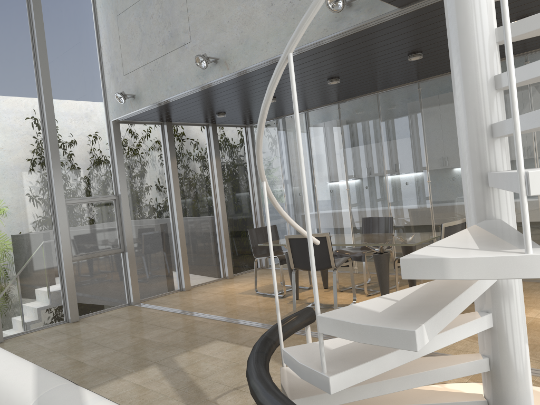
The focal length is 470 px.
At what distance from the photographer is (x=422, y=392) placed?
2.21m

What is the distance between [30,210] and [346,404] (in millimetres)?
5167

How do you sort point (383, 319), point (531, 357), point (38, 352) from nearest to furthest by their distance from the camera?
point (383, 319), point (531, 357), point (38, 352)

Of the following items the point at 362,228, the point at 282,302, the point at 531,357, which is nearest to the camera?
the point at 531,357

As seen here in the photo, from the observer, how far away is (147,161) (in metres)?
7.22

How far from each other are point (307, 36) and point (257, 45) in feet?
2.10

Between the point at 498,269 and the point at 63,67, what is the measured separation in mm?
6530

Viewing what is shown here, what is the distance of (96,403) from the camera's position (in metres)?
1.72

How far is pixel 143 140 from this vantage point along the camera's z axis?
23.6 ft

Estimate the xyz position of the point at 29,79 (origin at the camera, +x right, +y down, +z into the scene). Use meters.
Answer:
(-3.11, -1.59, 6.05)

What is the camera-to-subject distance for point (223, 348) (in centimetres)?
442

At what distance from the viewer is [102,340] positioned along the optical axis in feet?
16.9

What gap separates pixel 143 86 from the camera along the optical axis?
6070 millimetres

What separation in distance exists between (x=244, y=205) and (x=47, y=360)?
4.60m

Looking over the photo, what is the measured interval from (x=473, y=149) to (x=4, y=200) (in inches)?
220

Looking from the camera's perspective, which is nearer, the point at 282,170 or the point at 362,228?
the point at 362,228

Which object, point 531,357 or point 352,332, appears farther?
point 531,357

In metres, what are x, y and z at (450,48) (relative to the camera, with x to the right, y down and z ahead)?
(0.79, -0.68, 2.06)

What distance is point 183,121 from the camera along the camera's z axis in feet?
24.4

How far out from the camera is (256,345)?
2.23 m

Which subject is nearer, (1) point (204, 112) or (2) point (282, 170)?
(1) point (204, 112)

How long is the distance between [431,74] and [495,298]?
464 cm

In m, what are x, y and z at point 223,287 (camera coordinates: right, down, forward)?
(-0.74, 1.34, 7.43)
